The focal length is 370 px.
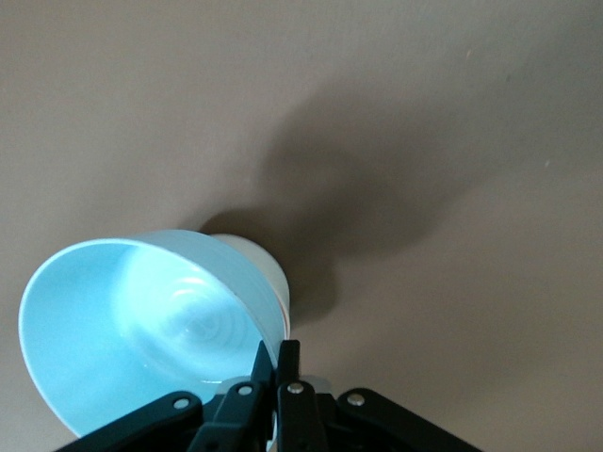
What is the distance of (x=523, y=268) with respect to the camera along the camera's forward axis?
9.45 inches

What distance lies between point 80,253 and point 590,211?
0.914ft

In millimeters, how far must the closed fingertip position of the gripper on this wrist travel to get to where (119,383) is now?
91

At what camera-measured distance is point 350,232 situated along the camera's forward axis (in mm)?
255

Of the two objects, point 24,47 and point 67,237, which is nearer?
point 24,47

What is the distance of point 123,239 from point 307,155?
0.133 metres

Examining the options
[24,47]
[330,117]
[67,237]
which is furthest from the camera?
[67,237]

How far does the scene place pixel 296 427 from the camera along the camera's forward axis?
0.092m

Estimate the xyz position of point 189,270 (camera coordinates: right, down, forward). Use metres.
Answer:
(-0.060, 0.023, 0.191)

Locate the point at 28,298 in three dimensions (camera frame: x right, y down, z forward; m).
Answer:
(-0.116, 0.030, 0.152)

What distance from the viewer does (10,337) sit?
0.321 meters

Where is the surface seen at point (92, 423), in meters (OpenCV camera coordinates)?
(-0.101, 0.094, 0.173)

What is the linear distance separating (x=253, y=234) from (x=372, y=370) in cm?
15.0

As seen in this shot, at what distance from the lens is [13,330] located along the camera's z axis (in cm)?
32.2

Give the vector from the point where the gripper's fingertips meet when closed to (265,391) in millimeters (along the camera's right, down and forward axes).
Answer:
(-2, -5, -43)

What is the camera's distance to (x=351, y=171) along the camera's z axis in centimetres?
23.8

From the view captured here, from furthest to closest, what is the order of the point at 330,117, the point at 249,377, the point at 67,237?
1. the point at 67,237
2. the point at 330,117
3. the point at 249,377

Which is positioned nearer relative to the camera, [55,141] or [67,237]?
[55,141]

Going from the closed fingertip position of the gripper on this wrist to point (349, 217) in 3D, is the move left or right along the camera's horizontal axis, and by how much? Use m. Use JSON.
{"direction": "right", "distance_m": 0.042}

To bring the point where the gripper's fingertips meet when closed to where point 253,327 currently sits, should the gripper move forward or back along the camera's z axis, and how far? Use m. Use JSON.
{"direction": "forward", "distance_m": 0.031}

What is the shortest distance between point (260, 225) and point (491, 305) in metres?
0.173

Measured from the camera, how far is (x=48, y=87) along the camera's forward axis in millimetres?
257

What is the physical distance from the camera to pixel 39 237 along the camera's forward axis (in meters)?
0.308

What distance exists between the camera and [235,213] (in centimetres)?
26.6

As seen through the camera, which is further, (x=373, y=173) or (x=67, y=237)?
(x=67, y=237)

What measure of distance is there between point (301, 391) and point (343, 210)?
0.494 feet

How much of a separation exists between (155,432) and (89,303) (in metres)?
0.110
